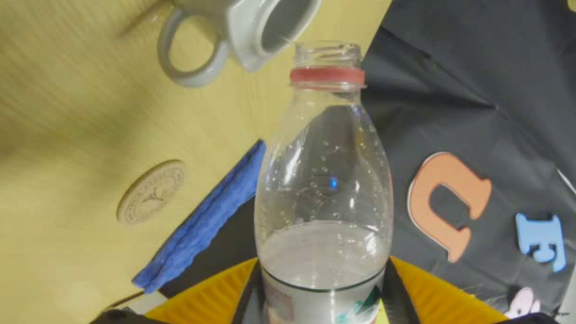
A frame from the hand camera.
Where along the depth axis is the spot at pixel (220, 243), counting from the camera?
A: 137.8 cm
B: 648.5 cm
C: 298.9 cm
D: 63.5 cm
D

What distance separates the spot at pixel (431, 74) from the camera?
A: 306.4 cm
B: 88.6 cm
C: 164.8 cm
D: 569.7 cm
B

Which of the spot at pixel (398, 66) and the spot at pixel (463, 287) is the camera farther from?
A: the spot at pixel (398, 66)
B: the spot at pixel (463, 287)
A

How far is the spot at pixel (550, 243) from where the picture was taken?
A: 38.1 cm
B: 17.9 cm
C: 8.4 cm
D: 80.9 cm
D

distance from camera to the spot at pixel (382, 181)?
A: 5.4 cm
B: 11.6 cm
C: 2.5 cm
D: 1.2 cm
B

In this picture, how far from the camera is the spot at pixel (484, 281)?
A: 153.5 cm
B: 740.4 cm
C: 337.1 cm
D: 69.9 cm
D

So how far is the spot at pixel (431, 74) from the spot at pixel (550, 243)?
A: 32.5 cm
B: 91.2 cm
C: 54.4 cm
D: 19.4 cm
B

